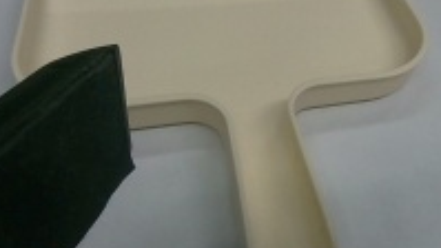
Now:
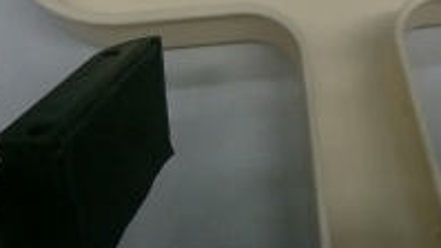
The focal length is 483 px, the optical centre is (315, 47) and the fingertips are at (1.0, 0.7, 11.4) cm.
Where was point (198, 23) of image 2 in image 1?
[152, 108]
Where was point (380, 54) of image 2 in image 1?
[280, 122]
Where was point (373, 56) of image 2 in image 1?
[276, 125]
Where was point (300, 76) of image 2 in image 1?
[226, 141]
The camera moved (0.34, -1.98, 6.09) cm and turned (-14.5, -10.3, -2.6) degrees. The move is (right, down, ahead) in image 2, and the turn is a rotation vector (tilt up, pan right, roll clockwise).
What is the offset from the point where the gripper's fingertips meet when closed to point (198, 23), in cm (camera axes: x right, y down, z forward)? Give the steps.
In image 1: (152, 108)
Lens distortion: small
With the camera's turn undone = (152, 108) rotated by (14.5, 10.3, 2.6) degrees = (245, -20)
Disparity in x = 245 - 198 = 47 px
Pixels from centre = 245 - 315 = -70 px
Depth = (focal length * move right - pixels from centre * move ahead) / disparity = (483 * 0.34 - (-70) * 6.09) / 47 = (164.22 - (-426.3)) / 47 = 590.52 / 47 = 12.6 cm
Right of the camera = (x - centre x) * depth / focal length = (198 - 315) * 12.6 / 483 = -3.1 cm
Down from the camera = (y - centre y) * depth / focal length = (23 - 47) * 12.6 / 483 = -0.6 cm
From the fingertips = (right, down, depth) - fingertips = (-3.1, -0.6, 12.6) - (1.0, 0.7, 11.4) = (-4.1, -1.3, 1.2) cm
Would closing now pinch that exact spot? no
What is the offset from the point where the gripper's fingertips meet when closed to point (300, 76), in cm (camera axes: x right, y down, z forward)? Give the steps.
In image 1: (226, 141)
Lens distortion: small
With the camera's turn undone = (226, 141) rotated by (14.5, 10.3, 2.6) degrees = (314, 15)
Disparity in y = 15 - 76 = -61 px
Pixels from centre = 15 - 47 = -32 px
Depth = (focal length * move down - pixels from centre * move ahead) / disparity = (483 * (-1.98) - (-32) * 6.09) / (-61) = (-956.34 - (-194.88)) / (-61) = -761.46 / (-61) = 12.5 cm
Right of the camera = (x - centre x) * depth / focal length = (300 - 315) * 12.5 / 483 = -0.4 cm
Down from the camera = (y - centre y) * depth / focal length = (76 - 47) * 12.5 / 483 = 0.8 cm
From the fingertips = (right, down, depth) - fingertips = (-0.4, 0.8, 12.5) - (1.0, 0.7, 11.4) = (-1.4, 0.1, 1.1) cm
Would closing now pinch that exact spot? maybe
